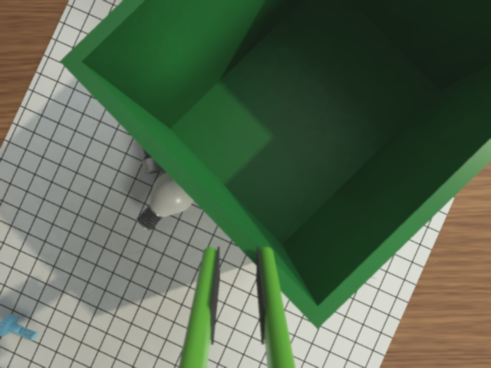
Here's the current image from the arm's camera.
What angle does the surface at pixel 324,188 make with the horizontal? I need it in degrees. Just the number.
0
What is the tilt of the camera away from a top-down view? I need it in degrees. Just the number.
1
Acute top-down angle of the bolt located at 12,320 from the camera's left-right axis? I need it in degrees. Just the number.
22
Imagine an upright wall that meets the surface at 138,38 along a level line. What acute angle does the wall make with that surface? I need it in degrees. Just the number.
0
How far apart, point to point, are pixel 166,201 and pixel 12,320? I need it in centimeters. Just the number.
15.2
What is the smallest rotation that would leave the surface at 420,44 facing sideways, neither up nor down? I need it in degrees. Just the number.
0
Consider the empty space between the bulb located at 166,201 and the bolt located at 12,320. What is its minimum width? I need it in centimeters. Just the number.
11.6
